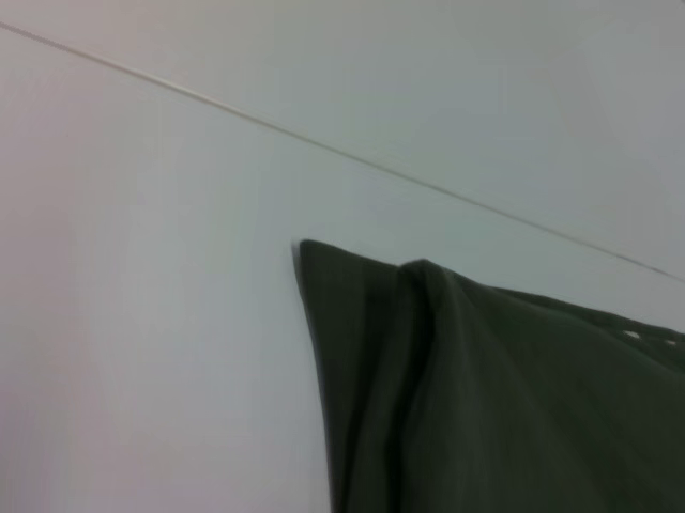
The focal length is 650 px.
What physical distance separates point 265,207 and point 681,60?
2.126 ft

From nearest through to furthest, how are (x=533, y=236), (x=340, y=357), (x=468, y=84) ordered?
(x=340, y=357) → (x=533, y=236) → (x=468, y=84)

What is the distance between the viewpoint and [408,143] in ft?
1.176

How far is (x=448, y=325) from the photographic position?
234 mm

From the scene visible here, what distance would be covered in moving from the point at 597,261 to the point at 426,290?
188 millimetres

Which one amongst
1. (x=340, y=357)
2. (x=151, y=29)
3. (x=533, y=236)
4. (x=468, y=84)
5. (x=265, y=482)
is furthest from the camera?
(x=468, y=84)

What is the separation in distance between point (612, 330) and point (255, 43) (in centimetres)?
23.6

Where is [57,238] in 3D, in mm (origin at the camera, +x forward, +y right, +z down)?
(216, -91, -7)

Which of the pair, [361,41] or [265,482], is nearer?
[265,482]

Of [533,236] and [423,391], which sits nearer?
[423,391]

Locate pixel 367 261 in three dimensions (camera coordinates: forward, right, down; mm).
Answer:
(278, 14, 0)

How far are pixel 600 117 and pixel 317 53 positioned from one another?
0.270 metres

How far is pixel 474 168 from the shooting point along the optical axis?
379 millimetres

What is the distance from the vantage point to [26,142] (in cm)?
23.1

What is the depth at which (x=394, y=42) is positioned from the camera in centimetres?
41.7

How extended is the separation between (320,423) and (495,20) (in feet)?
1.347

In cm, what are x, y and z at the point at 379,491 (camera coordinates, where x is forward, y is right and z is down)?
(21.3, 1.4, 7.5)

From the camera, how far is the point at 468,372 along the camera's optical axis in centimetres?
23.5

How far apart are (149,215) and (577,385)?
0.194 m

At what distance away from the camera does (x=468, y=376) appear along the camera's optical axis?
9.24 inches

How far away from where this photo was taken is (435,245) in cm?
31.8

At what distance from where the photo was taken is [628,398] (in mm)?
299

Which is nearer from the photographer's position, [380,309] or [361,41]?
[380,309]
